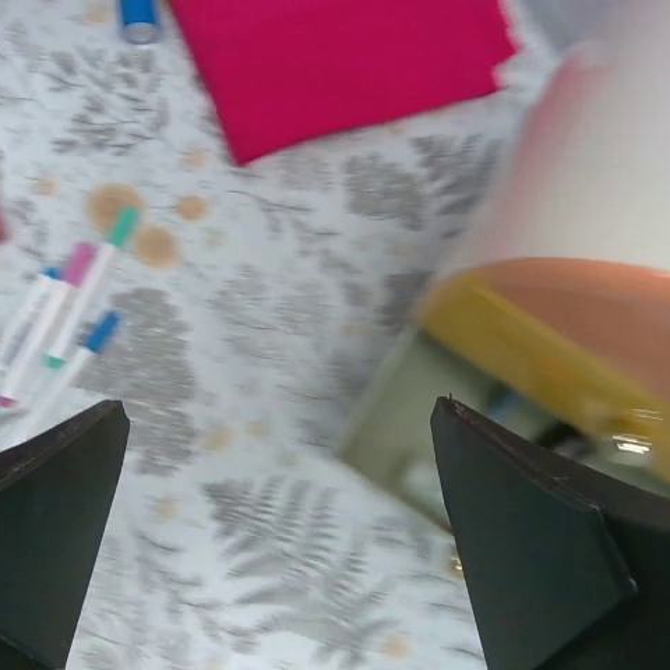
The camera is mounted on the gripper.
Query: How far is the red cloth seen at (293, 70) displaced sideways from the gripper fingers?
Result: Right by 0.7 centimeters
Query: Quick check: fingertips to the red cloth seen at (293, 70), along the approach axis, how far?
Result: 32.9 centimeters
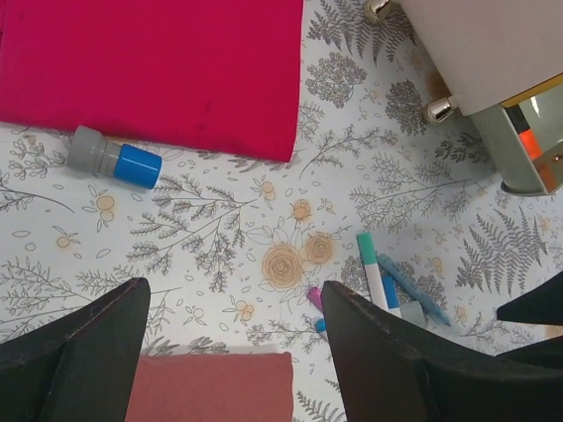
Query: How far is the red cloth seen at (200, 73) displaced sideways from the gripper fingers?
Result: Left by 3.1 centimeters
Query: Quick check: fingertips to the blue pen seen at (386, 262), along the approach axis, how far?
Result: 14.5 centimeters
